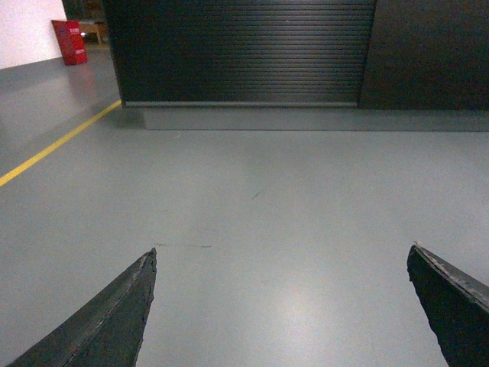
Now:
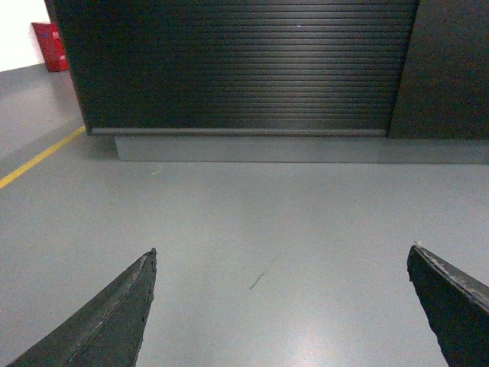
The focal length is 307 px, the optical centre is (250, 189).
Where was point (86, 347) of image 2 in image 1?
on the gripper
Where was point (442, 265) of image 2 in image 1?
on the gripper
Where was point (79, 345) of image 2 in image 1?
on the gripper
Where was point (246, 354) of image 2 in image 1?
[250, 259]
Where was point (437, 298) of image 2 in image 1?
on the gripper
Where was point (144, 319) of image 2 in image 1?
on the gripper
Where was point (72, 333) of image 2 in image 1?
on the gripper
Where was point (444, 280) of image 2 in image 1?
on the gripper
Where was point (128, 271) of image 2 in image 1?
on the gripper
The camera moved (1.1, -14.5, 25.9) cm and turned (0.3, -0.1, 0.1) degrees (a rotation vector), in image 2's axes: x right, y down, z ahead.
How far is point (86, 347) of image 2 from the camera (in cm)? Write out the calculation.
Same point in image 1: it moves with the camera, so can't triangulate
Estimated depth ≈ 6.5 cm
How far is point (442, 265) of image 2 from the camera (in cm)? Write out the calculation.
Same point in image 1: it moves with the camera, so can't triangulate
Estimated depth ≈ 8.4 cm
